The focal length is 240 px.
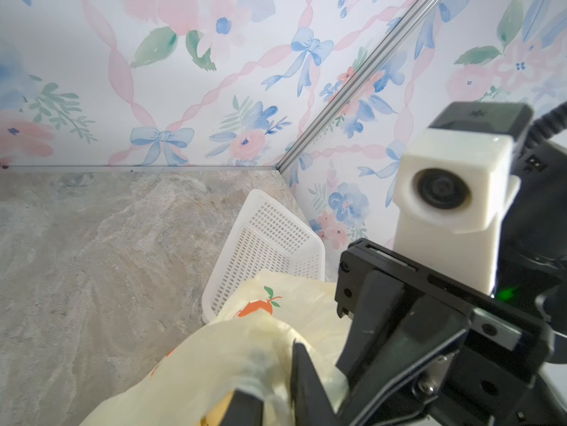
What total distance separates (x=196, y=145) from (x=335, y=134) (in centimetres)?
45.8

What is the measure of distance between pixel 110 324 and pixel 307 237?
47.2 cm

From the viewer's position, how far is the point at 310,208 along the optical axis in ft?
2.972

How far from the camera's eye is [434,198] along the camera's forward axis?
0.101 metres

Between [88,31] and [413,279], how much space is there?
0.475m

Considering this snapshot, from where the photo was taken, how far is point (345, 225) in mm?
832

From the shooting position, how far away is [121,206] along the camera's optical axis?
469 mm

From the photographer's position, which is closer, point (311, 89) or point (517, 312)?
point (517, 312)

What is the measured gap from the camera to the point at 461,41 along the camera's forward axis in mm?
607

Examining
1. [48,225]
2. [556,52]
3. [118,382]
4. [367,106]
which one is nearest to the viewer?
[118,382]

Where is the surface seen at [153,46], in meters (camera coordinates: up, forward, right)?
(0.252, 0.386, -0.210)

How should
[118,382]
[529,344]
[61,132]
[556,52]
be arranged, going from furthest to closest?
[556,52] > [61,132] > [118,382] > [529,344]

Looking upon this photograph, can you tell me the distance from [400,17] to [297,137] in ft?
1.356

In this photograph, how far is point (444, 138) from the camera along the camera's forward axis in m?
0.092

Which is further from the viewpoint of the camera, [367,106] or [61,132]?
[367,106]

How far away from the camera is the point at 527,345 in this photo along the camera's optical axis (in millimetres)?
109

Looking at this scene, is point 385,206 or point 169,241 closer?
point 169,241

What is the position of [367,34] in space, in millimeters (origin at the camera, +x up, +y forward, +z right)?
(439, 639, 222)

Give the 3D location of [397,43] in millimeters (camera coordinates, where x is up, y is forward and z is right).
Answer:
(441, 677, 317)

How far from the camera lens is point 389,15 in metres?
0.627

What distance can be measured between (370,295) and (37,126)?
545mm

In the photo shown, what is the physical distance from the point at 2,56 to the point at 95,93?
103 millimetres

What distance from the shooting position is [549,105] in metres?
0.532
